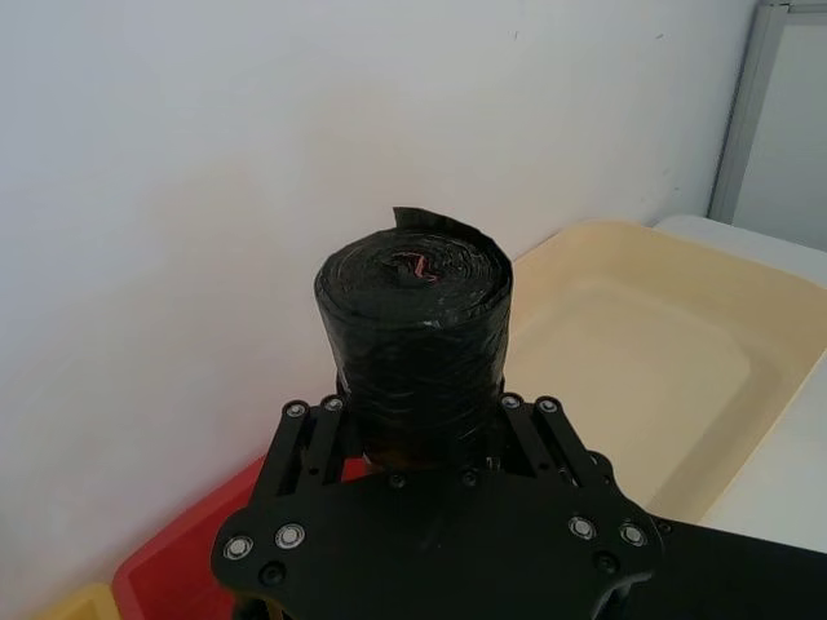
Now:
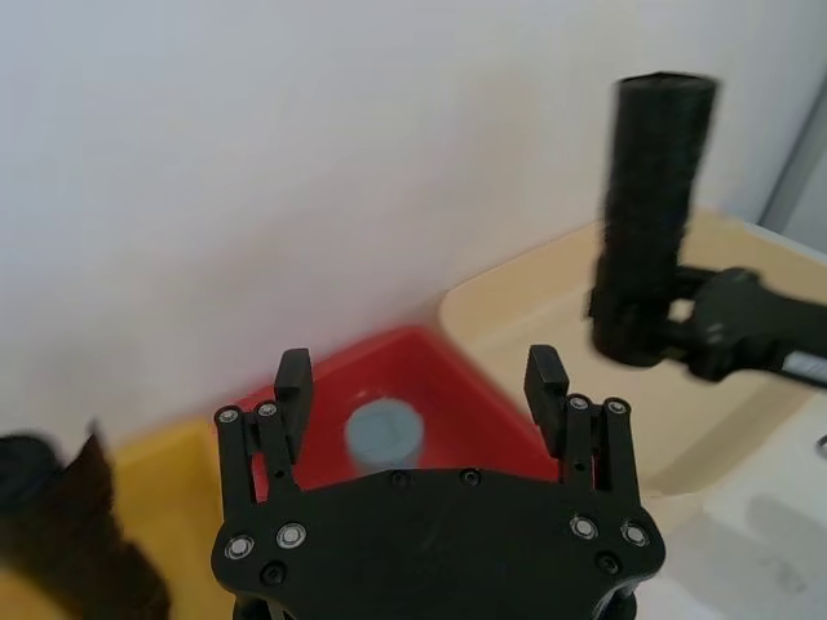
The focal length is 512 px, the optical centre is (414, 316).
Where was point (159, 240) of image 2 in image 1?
out of view
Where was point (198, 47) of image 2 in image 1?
out of view
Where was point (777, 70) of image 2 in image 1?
[683, 60]
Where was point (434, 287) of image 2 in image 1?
hidden
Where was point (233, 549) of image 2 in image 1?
on the gripper
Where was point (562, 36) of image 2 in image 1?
[424, 86]
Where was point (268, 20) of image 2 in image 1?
[47, 156]
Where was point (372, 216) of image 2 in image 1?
[250, 319]
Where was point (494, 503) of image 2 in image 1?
on the gripper
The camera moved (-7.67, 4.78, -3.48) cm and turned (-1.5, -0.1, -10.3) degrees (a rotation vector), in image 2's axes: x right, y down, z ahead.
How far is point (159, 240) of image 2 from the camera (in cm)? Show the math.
Same point in image 1: out of view, so can't triangulate
Estimated depth ≈ 29.9 cm
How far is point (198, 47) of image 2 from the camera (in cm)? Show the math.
Same point in image 1: out of view, so can't triangulate
Estimated depth ≈ 25.8 cm
